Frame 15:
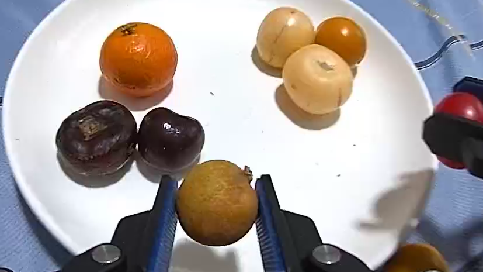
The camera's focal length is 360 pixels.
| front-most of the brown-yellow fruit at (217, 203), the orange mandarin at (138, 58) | the brown-yellow fruit |
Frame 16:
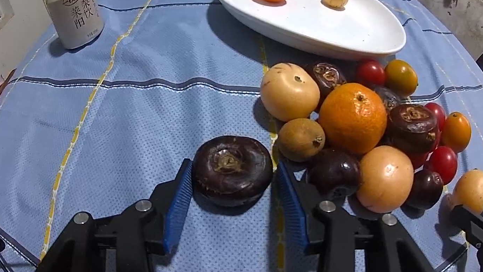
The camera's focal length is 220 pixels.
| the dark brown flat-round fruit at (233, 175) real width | 0.04 m |
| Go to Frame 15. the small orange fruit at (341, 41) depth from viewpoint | 0.22 m |
